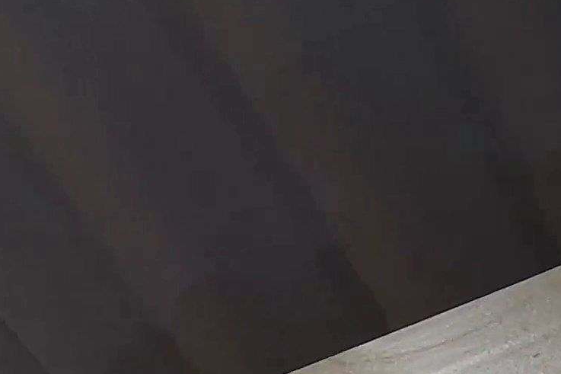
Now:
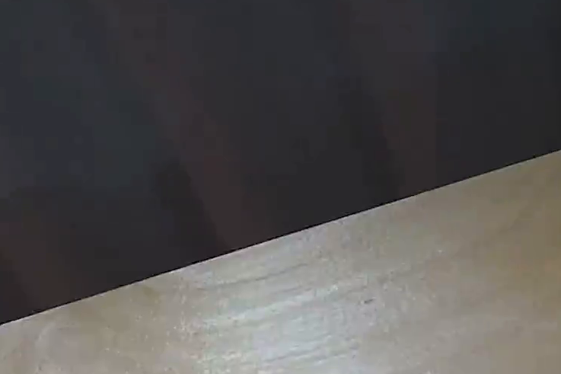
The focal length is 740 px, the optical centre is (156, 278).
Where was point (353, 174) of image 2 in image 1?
[515, 240]
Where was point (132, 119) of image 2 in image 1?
[294, 211]
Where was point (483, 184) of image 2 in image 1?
out of view
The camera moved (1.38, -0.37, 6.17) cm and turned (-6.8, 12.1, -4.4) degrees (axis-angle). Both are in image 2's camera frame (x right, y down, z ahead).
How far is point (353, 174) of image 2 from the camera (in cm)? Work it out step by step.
Match in image 1: (515, 240)
Lens distortion: too large to triangulate
Estimated depth: about 86.6 cm
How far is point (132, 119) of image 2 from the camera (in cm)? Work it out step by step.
Match in image 1: (294, 211)
Lens distortion: small
Without the rotation = (294, 211) rotated by (6.8, -12.1, 4.4) degrees = (145, 128)
Parallax in x = 145 - 132 = 13 px
Pixels from centre = 145 - 156 = -11 px
Depth = (focal length * move right - pixels from centre * move ahead) / parallax = (740 * 1.38 - (-11) * 6.17) / 13 = (1021.2 - (-67.87)) / 13 = 1089.07 / 13 = 83.8 cm
